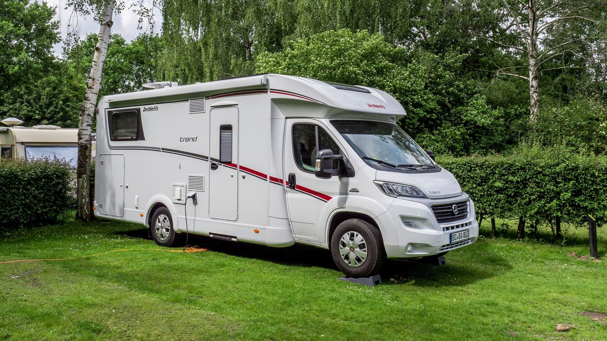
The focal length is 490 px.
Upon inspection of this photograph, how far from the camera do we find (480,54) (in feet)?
85.1

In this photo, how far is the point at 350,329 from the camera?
504 centimetres

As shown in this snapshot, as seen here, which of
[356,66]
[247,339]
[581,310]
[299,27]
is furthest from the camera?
[299,27]

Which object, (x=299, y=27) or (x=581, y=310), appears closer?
(x=581, y=310)

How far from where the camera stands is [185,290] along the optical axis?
621 cm

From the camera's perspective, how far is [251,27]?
2314 centimetres

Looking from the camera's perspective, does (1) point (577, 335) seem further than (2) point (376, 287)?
No

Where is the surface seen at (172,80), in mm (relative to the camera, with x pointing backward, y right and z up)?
(-25766, -6894, 4732)

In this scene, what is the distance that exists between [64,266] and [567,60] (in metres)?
24.2

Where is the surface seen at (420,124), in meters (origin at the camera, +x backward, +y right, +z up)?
(-22.08, 5.28, 2.07)

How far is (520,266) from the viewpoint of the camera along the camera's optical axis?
8125mm

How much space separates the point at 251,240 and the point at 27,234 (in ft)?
18.3

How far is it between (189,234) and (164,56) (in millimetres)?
17783

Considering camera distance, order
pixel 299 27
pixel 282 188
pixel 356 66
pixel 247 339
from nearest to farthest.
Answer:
pixel 247 339
pixel 282 188
pixel 356 66
pixel 299 27

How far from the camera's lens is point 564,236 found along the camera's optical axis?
9828 mm

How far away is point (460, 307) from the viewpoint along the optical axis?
19.1 ft

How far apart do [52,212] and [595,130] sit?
18507 millimetres

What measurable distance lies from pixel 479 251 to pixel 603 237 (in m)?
3.40

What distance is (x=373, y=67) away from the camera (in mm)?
18734

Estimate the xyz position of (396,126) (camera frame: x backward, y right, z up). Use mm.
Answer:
(-8023, 1531, 723)

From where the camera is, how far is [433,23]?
79.2 ft

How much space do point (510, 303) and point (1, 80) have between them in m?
32.7

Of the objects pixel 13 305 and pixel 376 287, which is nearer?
pixel 13 305
